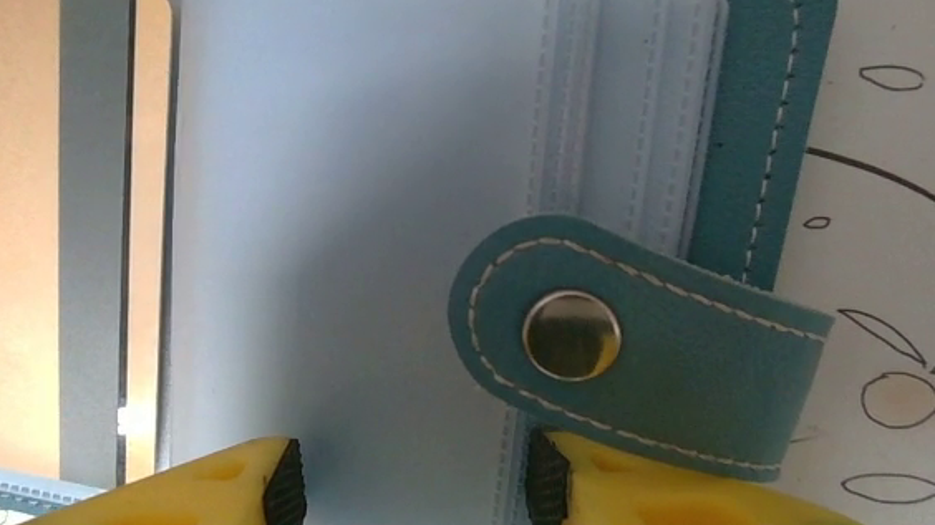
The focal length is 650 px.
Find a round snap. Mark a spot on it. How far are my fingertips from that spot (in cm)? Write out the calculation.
Where the fingertips would meet: pixel (417, 464), depth: about 9.3 cm
Round snap: pixel (572, 333), depth: about 7.1 cm
Forward = object depth - fingertip depth = 7.1 - 9.3 = -2.2 cm
Right of the fingertips: about 1.7 cm
Down from the fingertips: about -2.3 cm
Total distance = sqrt(forward^2 + right^2 + down^2) = sqrt((-2.2)^2 + 1.7^2 + (-2.3)^2) = 3.6 cm
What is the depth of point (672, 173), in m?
0.078
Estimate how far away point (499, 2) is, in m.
0.076
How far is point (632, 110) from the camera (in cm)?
7.7
